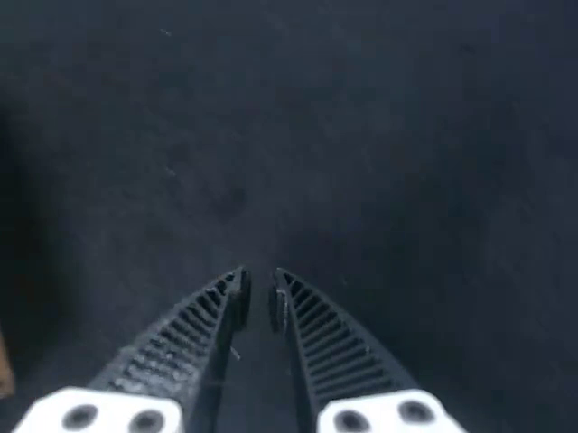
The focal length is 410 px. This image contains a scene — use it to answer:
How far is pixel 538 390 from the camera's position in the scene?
0.14 m

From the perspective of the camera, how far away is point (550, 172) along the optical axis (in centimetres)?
16.8

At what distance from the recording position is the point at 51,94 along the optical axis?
193 mm

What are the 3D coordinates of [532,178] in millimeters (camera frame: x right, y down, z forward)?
(101, -14, 167)

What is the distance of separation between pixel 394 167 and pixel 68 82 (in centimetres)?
15.5

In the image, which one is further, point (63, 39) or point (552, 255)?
point (63, 39)

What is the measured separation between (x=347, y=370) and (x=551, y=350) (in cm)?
10.2

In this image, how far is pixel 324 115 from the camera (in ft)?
0.59

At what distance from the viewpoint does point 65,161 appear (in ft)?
0.59

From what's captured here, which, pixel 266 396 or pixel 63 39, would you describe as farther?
pixel 63 39

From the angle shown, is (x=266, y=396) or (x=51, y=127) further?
(x=51, y=127)

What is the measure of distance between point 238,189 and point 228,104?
42mm

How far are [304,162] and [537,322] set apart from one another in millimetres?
107

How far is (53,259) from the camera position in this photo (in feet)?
0.54

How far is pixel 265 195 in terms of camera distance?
17.0cm

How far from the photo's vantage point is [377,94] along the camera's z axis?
182mm

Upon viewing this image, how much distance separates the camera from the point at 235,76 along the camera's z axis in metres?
0.19

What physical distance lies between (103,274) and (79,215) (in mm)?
28

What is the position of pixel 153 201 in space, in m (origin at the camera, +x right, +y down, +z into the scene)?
(-0.054, -0.004, 0.170)

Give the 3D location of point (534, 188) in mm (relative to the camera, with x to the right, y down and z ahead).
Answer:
(101, -9, 166)

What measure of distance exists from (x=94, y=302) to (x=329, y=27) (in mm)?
158
